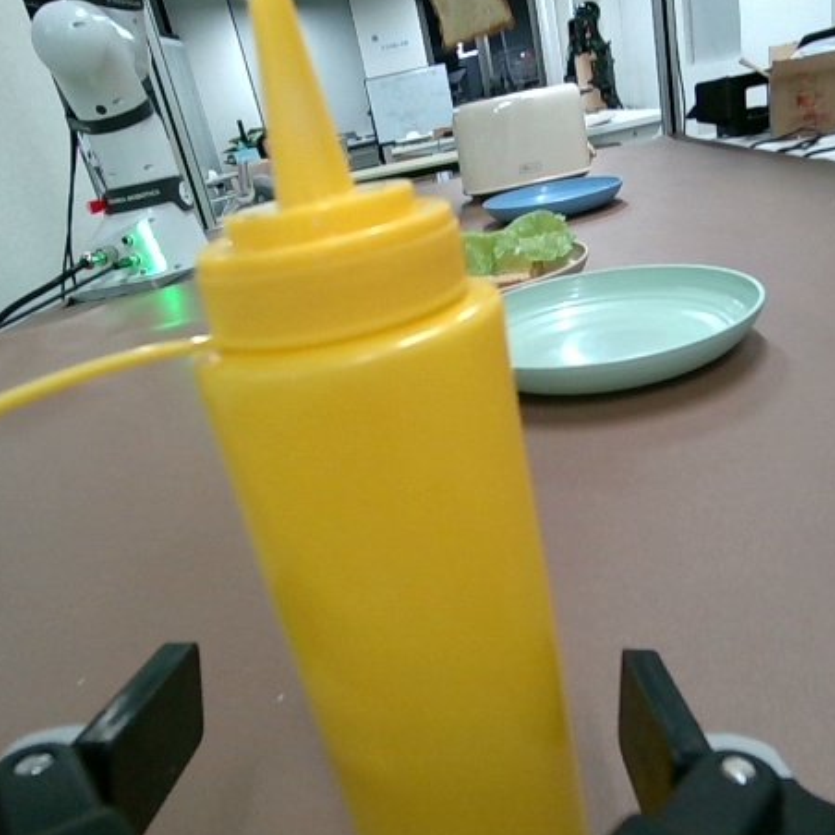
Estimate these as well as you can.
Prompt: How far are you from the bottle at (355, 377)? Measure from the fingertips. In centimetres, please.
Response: ~10 cm

